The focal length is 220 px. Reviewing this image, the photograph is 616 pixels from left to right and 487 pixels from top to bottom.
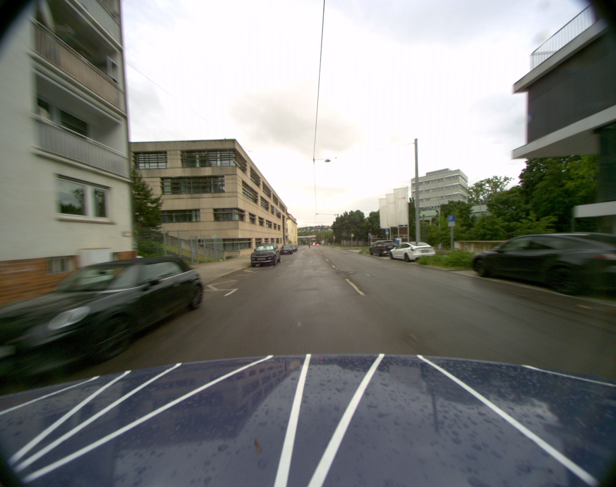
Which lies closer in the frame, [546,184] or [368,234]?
[546,184]

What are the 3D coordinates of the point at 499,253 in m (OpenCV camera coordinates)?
(6.64, 0.25, 7.54)

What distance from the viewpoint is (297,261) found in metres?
20.8

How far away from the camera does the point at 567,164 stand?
38821mm

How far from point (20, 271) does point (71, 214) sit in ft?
14.9

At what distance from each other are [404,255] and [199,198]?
27.2 m

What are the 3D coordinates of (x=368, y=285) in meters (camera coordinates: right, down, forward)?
(2.25, 1.51, 8.16)

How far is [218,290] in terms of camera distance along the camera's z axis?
28.7 feet

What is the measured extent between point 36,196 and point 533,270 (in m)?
14.5

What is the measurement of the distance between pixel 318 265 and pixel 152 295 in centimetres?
1246

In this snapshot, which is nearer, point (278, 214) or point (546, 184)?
point (546, 184)

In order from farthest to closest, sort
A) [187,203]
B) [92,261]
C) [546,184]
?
[546,184] → [187,203] → [92,261]

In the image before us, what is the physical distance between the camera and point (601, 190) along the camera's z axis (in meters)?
8.73

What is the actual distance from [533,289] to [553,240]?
1687mm

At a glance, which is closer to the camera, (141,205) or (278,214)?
(141,205)

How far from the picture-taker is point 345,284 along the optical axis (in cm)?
851

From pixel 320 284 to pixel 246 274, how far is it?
6192mm

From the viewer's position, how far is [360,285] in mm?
8257

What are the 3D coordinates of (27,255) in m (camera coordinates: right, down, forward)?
(-7.72, 0.25, 5.93)

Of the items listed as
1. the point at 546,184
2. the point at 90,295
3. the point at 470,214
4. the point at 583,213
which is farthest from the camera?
the point at 470,214

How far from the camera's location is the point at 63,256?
268 inches

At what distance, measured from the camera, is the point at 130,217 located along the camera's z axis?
30.3 feet

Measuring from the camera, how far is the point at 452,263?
36.6 feet
